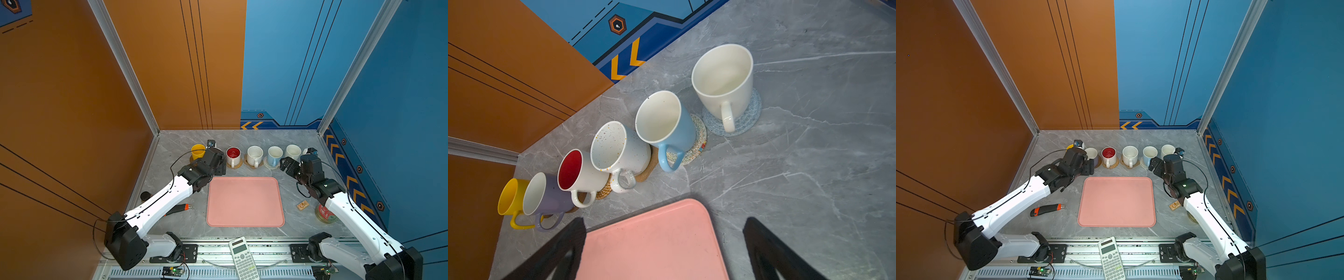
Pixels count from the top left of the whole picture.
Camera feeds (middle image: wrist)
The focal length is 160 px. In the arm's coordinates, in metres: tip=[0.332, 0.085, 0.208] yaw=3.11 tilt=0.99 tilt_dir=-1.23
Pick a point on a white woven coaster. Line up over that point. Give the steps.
White woven coaster: pixel (698, 140)
Going straight down, the gripper lands at: (724, 215)
Offset right in the picture ≈ -0.030 m
Offset up in the picture ≈ 0.126 m
Picture right, in the arm's axes = (cos(yaw), sin(yaw)) = (cos(3.11), sin(3.11)) = (-1.000, 0.032)
Picture up, in the arm's axes = (-sin(yaw), cos(yaw)) = (-0.032, -1.000)
Move = offset right · picture right + offset up · picture up = -0.030 · (-1.000, 0.032) + 0.126 · (-0.032, -1.000) = (0.026, -0.127) m
Target = tip + move = (0.332, 0.085) + (0.026, -0.127) = (0.358, -0.042) m
Distance to move = √(0.026² + (-0.127)²) = 0.130 m
Lined up to begin with (within 0.02 m)? 0.130 ≥ 0.02, so no
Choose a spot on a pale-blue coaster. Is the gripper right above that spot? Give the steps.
Pale-blue coaster: pixel (748, 116)
Going straight down, the gripper lands at: (724, 215)
Offset right in the picture ≈ 0.065 m
Offset up in the picture ≈ 0.150 m
Picture right, in the arm's axes = (cos(yaw), sin(yaw)) = (cos(3.11), sin(3.11)) = (-1.000, 0.032)
Picture up, in the arm's axes = (-sin(yaw), cos(yaw)) = (-0.032, -1.000)
Move = offset right · picture right + offset up · picture up = 0.065 · (-1.000, 0.032) + 0.150 · (-0.032, -1.000) = (-0.070, -0.148) m
Target = tip + move = (0.332, 0.085) + (-0.070, -0.148) = (0.262, -0.063) m
Distance to move = √((-0.070)² + (-0.148)²) = 0.164 m
Lined up (within 0.02 m)? 0.164 ≥ 0.02, so no
